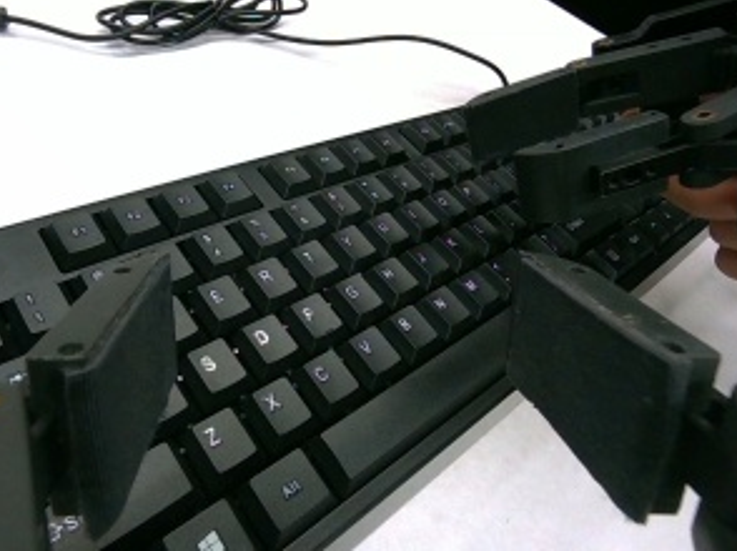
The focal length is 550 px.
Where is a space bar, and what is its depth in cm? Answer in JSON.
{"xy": [364, 442], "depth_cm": 15.3}
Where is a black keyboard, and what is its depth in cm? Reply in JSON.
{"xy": [339, 241], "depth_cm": 19.9}
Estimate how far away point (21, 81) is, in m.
0.247
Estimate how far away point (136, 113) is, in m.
0.253
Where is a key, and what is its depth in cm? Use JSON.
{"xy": [287, 499], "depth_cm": 13.7}
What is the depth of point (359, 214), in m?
0.214
